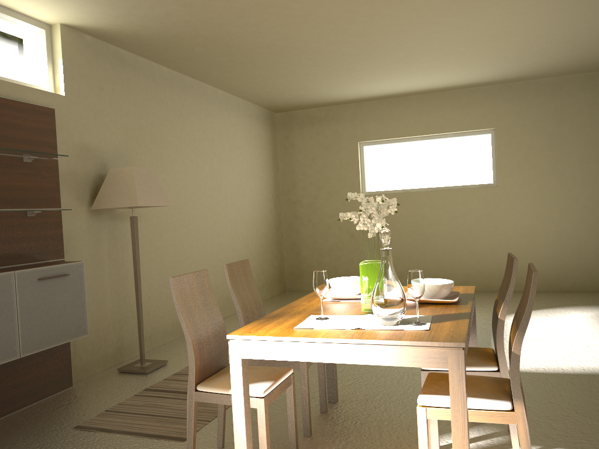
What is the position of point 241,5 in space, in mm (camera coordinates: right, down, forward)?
(-462, -1757, 4160)

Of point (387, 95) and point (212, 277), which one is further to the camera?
point (387, 95)

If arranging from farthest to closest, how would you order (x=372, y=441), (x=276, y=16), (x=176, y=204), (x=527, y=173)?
(x=527, y=173) > (x=176, y=204) > (x=276, y=16) > (x=372, y=441)

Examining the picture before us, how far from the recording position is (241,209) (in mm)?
7287

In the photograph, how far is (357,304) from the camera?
2828 millimetres

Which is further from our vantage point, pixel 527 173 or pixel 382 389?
pixel 527 173

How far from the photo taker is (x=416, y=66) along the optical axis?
625 cm

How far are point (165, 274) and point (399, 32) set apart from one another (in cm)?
343

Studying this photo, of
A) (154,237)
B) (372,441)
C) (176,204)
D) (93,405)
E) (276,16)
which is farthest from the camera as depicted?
(176,204)

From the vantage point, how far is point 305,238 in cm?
857

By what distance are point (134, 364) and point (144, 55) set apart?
3.04 m

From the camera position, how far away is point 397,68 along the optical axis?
6.31m

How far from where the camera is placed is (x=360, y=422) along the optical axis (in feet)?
10.5

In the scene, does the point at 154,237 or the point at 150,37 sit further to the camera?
the point at 154,237

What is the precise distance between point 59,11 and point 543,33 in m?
4.53

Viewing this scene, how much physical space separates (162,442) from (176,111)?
3.85m

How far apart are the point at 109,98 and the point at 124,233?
4.17 feet

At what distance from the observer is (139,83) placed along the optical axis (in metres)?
5.27

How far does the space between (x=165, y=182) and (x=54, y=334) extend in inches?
92.1

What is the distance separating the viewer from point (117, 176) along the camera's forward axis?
14.7 ft

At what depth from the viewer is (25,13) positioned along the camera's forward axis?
4082 mm

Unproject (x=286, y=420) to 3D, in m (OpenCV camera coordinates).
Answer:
(-0.08, 1.24, 3.29)

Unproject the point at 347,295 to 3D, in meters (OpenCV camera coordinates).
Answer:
(0.27, 0.40, 2.93)
